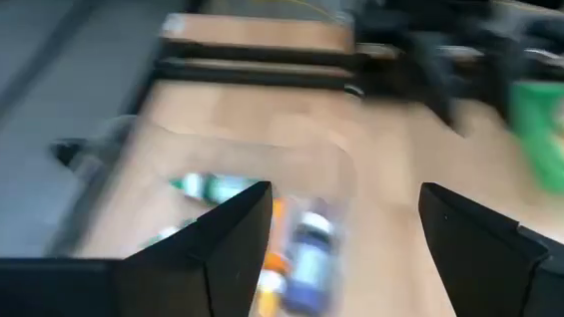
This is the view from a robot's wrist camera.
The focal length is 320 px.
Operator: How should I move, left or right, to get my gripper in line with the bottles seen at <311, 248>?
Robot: Left
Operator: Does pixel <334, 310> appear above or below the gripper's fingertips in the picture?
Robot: Below
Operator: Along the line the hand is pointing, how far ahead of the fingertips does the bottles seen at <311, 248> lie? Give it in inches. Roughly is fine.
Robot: 7 inches
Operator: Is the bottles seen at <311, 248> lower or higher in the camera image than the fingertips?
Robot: Lower
